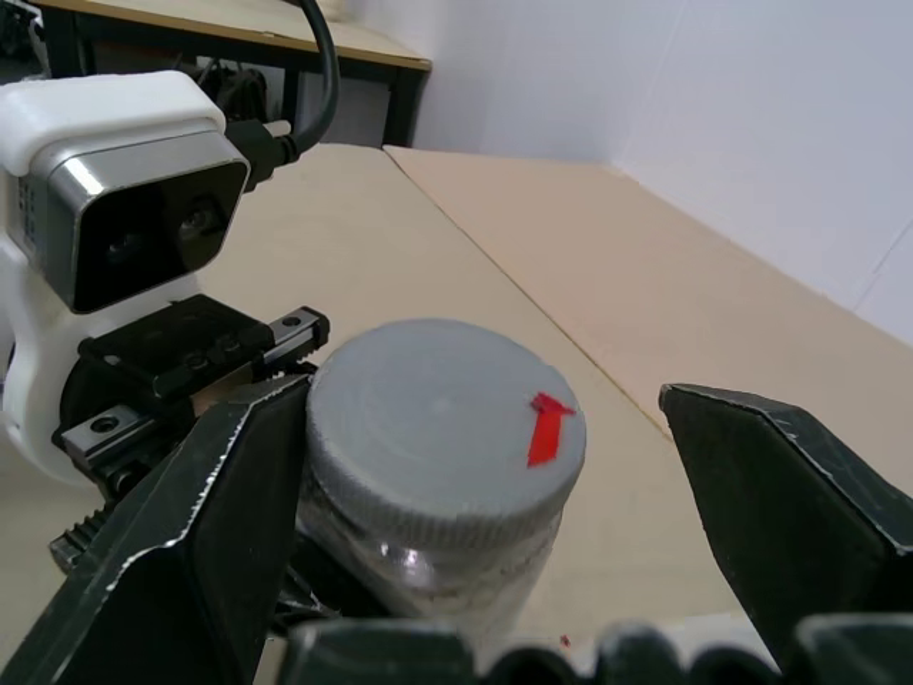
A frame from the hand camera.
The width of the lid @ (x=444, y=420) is 4.6 centimetres.
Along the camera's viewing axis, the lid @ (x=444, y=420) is 8.8 centimetres out.
